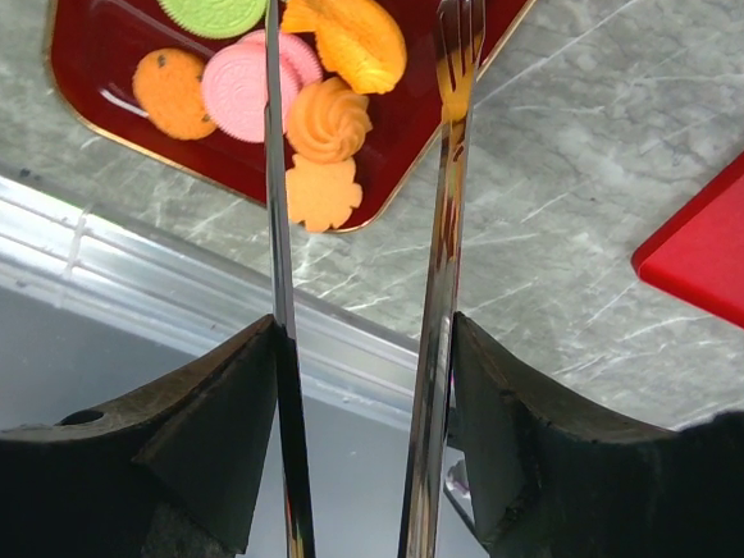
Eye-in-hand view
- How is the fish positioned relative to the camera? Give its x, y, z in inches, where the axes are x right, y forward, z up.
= (-0.4, 8.3, 3.7)
